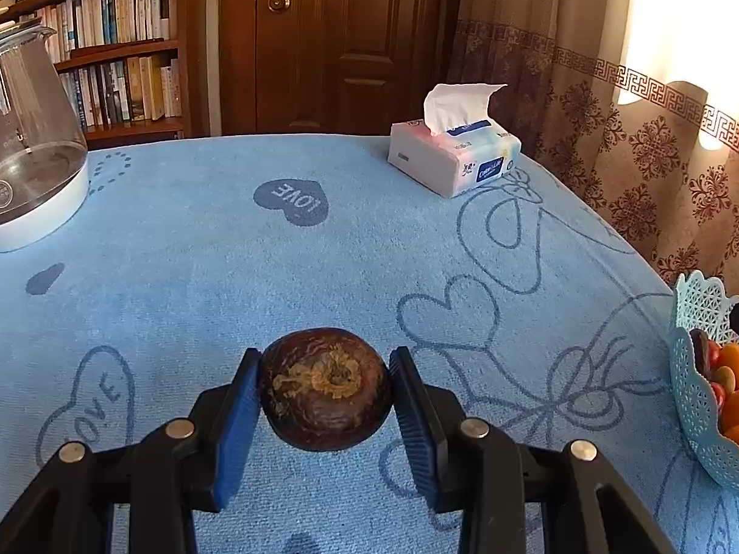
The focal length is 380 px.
How wide does the dark brown round fruit @ <325, 388> measure? Answer in a sentence. My estimate is 1.5 in.
If you stretched a string from the tissue pack @ <451, 162> straight to the dark brown round fruit @ <325, 388>, how long would it be? Tell me briefly. About 11.0 in apart.
the tissue pack @ <451, 162> or the dark brown round fruit @ <325, 388> nearer to camera
Answer in a sentence. The dark brown round fruit sits closer.
